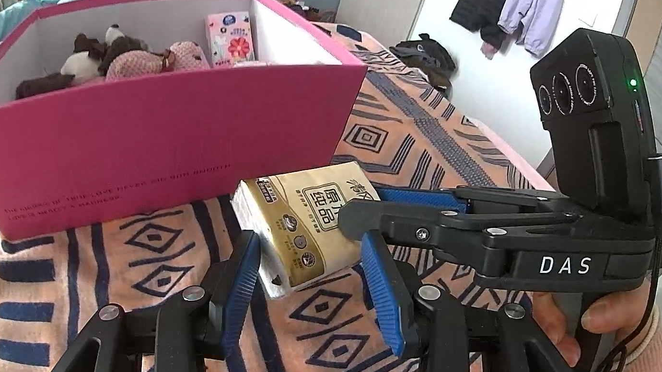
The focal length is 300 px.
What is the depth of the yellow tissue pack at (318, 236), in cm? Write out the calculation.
Actual size ~ 5.0 cm
Edge pixels: (294, 172), (332, 273)
Size in pixels = sqrt((332 - 294)**2 + (273 - 172)**2) = 108 px
Distance = focal length * actual size / size in pixels = 300 * 5.0 / 108 = 13.9 cm
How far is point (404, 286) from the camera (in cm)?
8.1
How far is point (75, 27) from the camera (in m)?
0.24
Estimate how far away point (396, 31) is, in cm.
190.1
